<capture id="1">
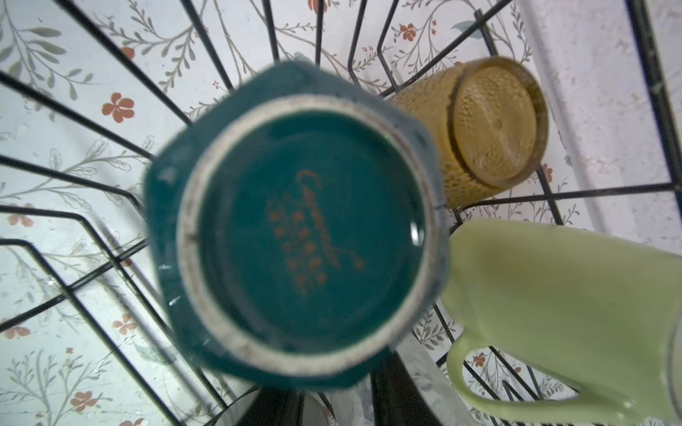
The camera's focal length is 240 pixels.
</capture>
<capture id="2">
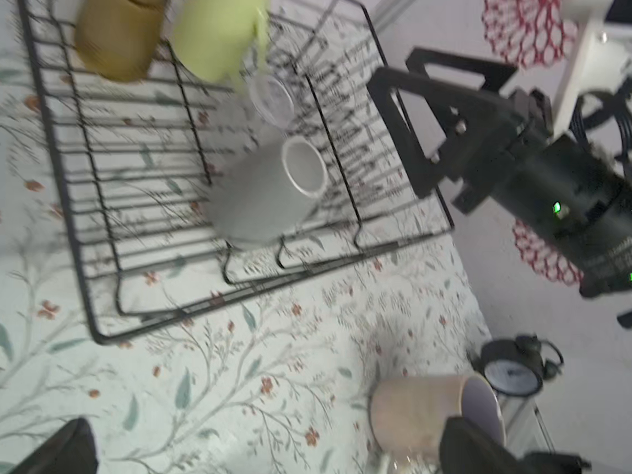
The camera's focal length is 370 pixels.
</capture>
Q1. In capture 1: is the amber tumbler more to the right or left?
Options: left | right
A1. right

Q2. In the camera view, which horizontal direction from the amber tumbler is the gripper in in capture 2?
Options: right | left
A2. right

